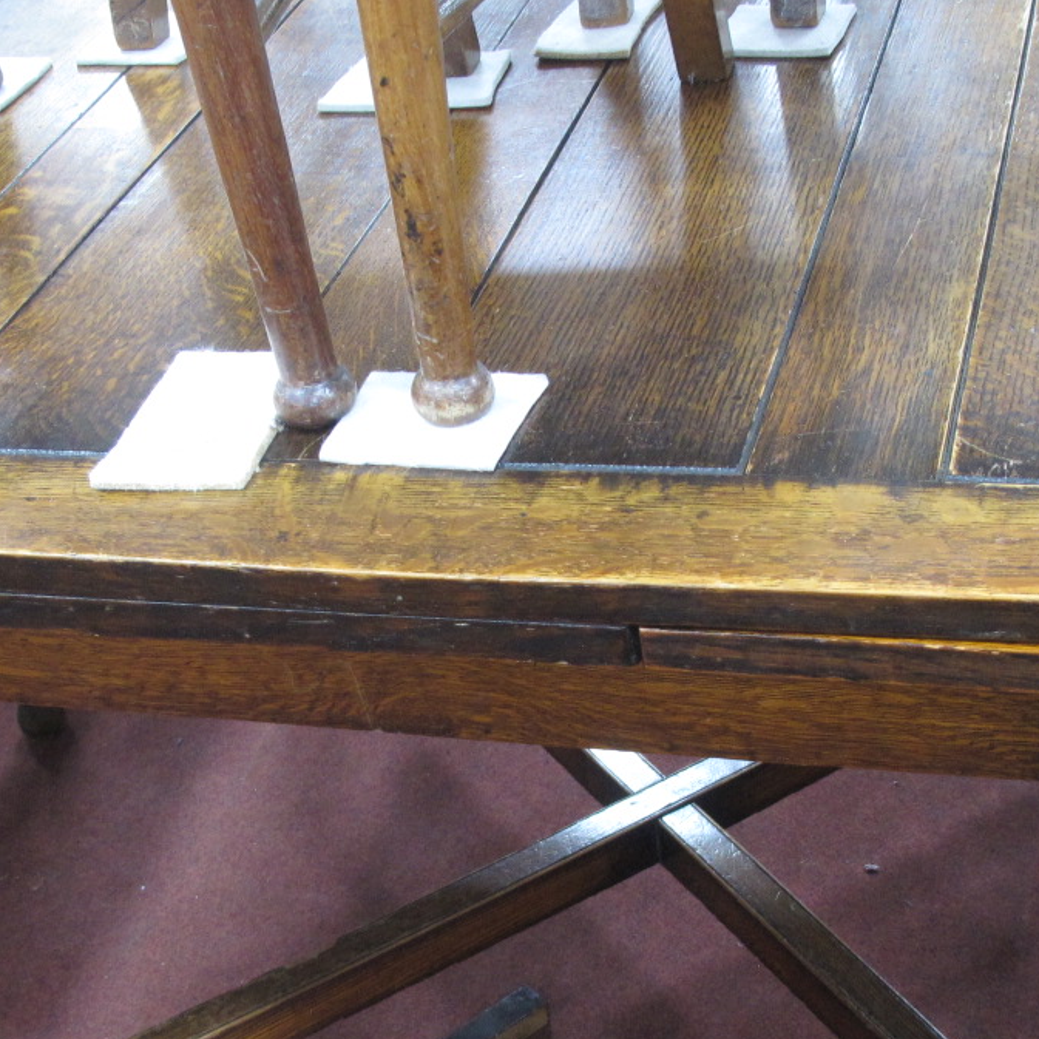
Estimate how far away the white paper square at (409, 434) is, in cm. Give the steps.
Edges: (320, 458), (547, 378)
Real span ≈ 13.0 cm
Apparent span = √((547 − 320)² + (458 − 378)²) = 241 px
Focal length ≈ 1880 px
Distance = focal length × real span ÷ apparent span = 1880 × 13.0 ÷ 241 = 101.4 cm
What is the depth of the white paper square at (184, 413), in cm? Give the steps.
Edges: (90, 484), (274, 356)
Real span ≈ 12.4 cm
Apparent span = √((274 − 90)² + (484 − 356)²) = 224 px
Distance = focal length × real span ÷ apparent span = 1880 × 12.4 ÷ 224 = 104.1 cm
